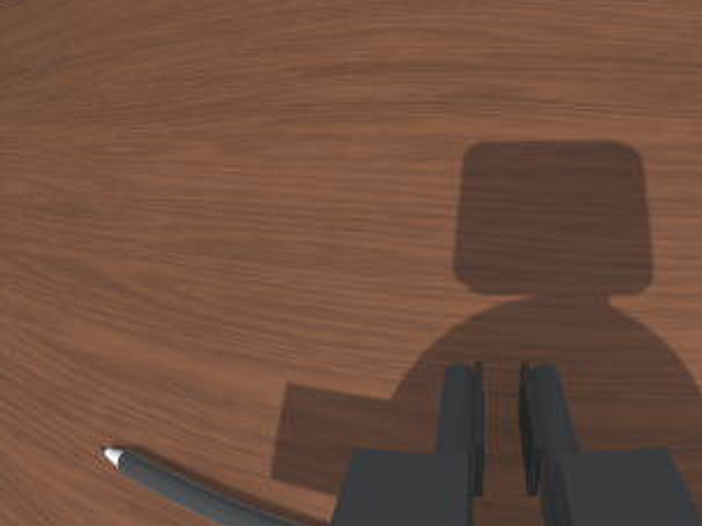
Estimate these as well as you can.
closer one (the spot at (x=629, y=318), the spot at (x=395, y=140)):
the spot at (x=629, y=318)
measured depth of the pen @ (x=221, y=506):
0.111m
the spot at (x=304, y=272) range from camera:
0.137m
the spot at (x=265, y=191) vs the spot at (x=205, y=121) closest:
the spot at (x=265, y=191)
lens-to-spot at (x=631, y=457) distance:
0.061m
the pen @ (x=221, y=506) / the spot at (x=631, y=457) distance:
0.091m
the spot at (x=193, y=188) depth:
0.167m
